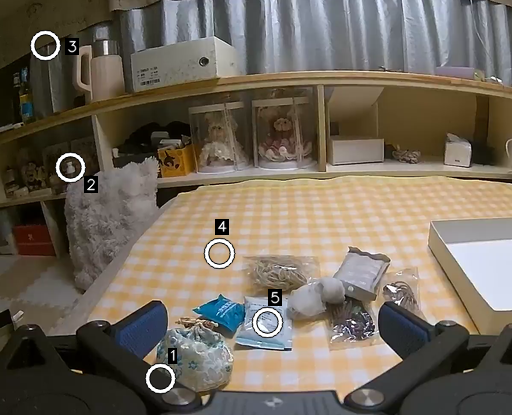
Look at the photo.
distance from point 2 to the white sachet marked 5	0.965 metres
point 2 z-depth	1.006 metres
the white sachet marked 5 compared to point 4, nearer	the white sachet marked 5
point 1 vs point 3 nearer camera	point 1
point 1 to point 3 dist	1.622 metres
